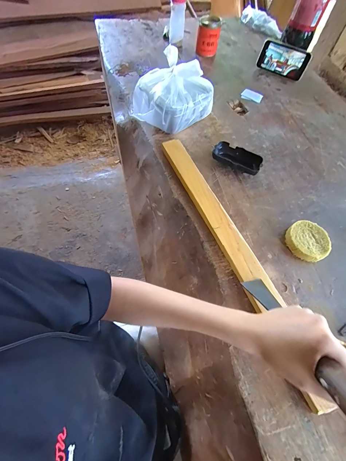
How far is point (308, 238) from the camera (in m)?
0.43
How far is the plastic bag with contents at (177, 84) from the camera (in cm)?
54.0
